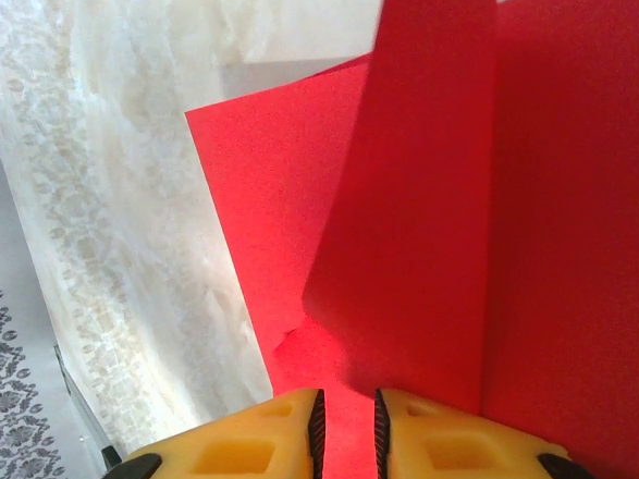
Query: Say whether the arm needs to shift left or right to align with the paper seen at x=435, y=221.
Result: Confirmed: right.
